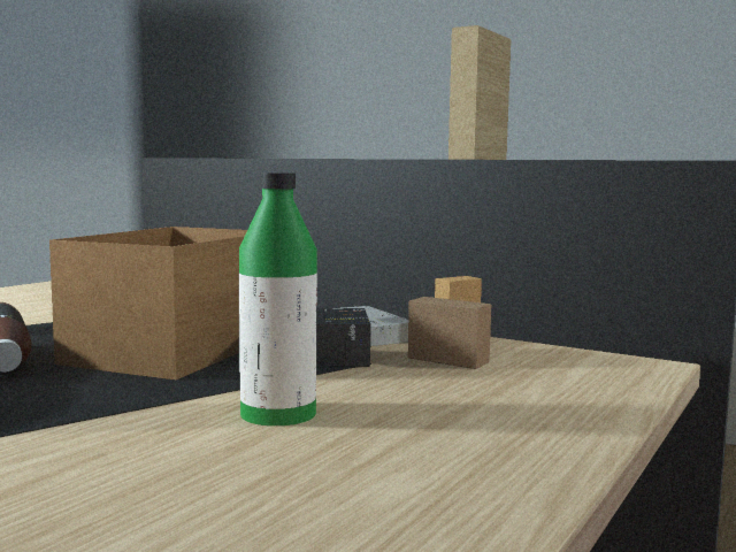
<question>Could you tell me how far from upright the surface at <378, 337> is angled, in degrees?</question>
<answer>0 deg</answer>
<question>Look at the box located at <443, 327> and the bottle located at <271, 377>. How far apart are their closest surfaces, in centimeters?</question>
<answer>20.9 centimetres</answer>
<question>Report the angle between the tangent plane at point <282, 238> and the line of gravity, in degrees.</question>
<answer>26 deg</answer>
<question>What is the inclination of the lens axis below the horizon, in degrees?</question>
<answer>8 deg</answer>
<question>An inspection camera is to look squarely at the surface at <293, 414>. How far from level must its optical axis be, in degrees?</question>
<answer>0 deg</answer>
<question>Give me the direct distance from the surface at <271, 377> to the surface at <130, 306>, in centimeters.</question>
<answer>22.5 centimetres</answer>
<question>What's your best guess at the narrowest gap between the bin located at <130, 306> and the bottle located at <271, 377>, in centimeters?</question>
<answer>12.0 centimetres</answer>
